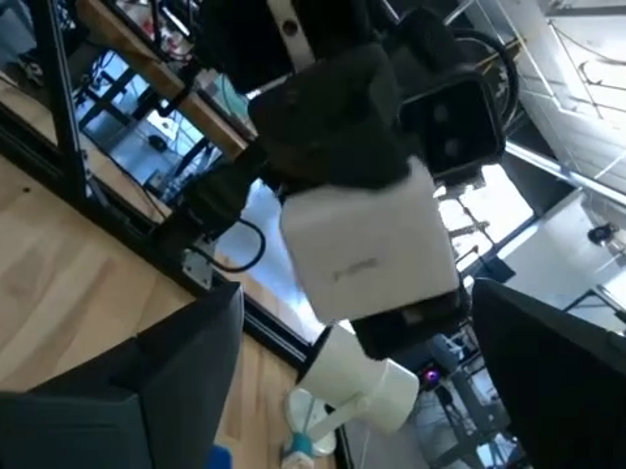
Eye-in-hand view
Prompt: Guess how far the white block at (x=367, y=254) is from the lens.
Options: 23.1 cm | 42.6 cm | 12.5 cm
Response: 12.5 cm

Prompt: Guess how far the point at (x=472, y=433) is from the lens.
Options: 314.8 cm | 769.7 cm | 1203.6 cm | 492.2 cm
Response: 314.8 cm

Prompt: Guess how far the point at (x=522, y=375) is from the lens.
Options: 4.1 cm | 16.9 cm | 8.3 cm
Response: 8.3 cm

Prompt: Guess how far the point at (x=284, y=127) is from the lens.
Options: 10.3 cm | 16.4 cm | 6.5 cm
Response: 16.4 cm

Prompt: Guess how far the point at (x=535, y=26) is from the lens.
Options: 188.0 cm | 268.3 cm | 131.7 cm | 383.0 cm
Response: 383.0 cm

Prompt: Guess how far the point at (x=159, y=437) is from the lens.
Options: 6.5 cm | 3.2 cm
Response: 6.5 cm

